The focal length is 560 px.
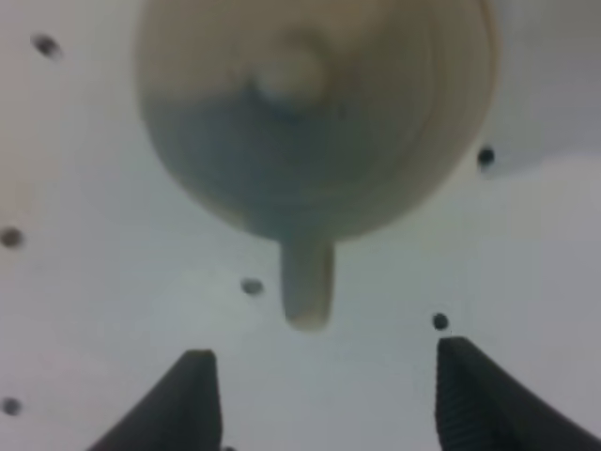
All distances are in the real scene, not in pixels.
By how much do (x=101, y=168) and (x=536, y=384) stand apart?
16.7 centimetres

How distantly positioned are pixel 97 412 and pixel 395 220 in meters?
0.13

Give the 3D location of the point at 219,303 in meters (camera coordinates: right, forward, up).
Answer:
(-0.029, 0.204, -0.027)

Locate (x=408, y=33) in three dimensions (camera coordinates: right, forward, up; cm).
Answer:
(3.3, 17.4, 6.0)

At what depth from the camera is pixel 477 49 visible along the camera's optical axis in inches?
6.90

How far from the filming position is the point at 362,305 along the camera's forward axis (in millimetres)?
199

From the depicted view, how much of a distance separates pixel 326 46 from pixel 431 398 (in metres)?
0.13

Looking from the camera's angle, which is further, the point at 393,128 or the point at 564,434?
the point at 393,128

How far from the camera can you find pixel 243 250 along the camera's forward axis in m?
0.20

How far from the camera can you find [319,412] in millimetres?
208

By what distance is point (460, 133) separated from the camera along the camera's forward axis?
0.596ft

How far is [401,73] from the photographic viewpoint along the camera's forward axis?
17.8 cm

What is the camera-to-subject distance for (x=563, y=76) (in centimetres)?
17.5

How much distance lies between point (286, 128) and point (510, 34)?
2.91 inches

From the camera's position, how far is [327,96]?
179mm

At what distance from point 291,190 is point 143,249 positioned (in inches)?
2.29

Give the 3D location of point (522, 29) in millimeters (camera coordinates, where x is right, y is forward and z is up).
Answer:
(68, 173, 61)

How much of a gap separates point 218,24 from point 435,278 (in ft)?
0.36

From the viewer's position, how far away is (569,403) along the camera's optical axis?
19.6cm

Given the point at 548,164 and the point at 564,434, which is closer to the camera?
the point at 564,434
